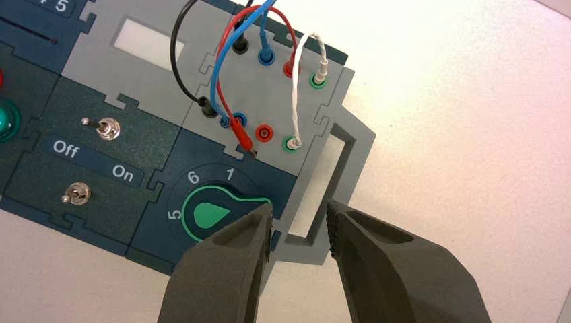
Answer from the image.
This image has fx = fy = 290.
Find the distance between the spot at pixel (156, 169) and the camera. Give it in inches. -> 8.6 inches
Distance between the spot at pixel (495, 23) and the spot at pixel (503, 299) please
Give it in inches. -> 12.6 inches
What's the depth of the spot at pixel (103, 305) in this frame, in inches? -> 11.3 inches
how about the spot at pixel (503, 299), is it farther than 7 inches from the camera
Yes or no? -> yes
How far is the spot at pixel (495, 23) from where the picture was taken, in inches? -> 13.0 inches
